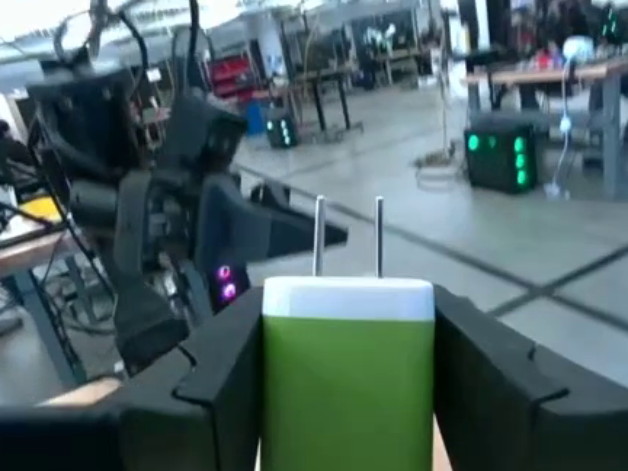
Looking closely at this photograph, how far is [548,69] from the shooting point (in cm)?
305.5

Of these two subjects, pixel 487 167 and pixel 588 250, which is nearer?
pixel 588 250

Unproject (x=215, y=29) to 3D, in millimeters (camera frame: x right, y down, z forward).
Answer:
(-1094, -2293, 5192)

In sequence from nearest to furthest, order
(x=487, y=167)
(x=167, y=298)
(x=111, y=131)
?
(x=111, y=131) < (x=167, y=298) < (x=487, y=167)

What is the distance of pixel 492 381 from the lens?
7.1 cm

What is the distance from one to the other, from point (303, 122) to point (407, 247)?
3084 mm

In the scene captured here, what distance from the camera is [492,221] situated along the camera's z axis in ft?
10.028

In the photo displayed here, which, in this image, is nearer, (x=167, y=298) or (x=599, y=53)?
(x=167, y=298)

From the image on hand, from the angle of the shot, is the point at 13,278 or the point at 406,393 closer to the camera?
the point at 406,393

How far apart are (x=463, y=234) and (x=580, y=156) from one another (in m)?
1.095

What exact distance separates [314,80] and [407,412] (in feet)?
18.725

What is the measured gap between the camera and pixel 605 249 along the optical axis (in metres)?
2.461

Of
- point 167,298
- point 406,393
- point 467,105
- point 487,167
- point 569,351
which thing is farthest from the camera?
point 467,105

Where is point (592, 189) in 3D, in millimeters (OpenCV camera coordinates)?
(1854, -306, 3161)

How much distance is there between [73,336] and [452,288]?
187.5 centimetres

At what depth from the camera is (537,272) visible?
2.397m

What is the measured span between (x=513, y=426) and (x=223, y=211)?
0.809ft

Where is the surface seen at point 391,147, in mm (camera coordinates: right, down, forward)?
(842, -957, 5138)

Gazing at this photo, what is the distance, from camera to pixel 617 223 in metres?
2.678

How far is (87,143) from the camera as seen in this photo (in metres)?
0.331

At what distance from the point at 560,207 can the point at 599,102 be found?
2.212ft

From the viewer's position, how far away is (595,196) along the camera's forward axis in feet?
10.034

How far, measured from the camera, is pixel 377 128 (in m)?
5.577
